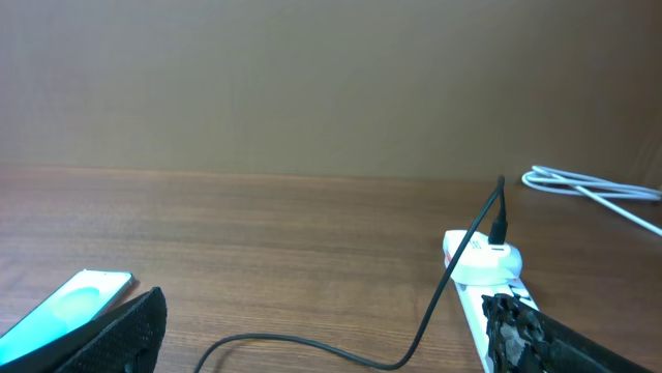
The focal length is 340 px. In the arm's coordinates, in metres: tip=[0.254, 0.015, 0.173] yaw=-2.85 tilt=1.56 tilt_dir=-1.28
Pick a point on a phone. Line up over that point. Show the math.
Phone: at (93, 289)
Going straight down, the gripper lands: below the picture
Offset right in the picture ~ -0.246 m
Offset up in the picture ~ 0.196 m
Picture right, in the arm's axes = (cos(yaw), sin(yaw)) = (cos(-2.85), sin(-2.85)) = (-0.958, -0.287)
Picture up, in the arm's axes = (-sin(yaw), cos(yaw)) = (0.287, -0.958)
Move = offset right * picture right + offset up * picture up = -0.246 * (-0.958, -0.287) + 0.196 * (0.287, -0.958) = (0.292, -0.117) m
Goal = tip + move = (0.254, 0.015) + (0.292, -0.117) = (0.546, -0.102) m
Distance to move = sqrt(0.292**2 + (-0.117)**2) = 0.315 m
Already lined up (within 0.02 m)? 0.315 >= 0.02, so no
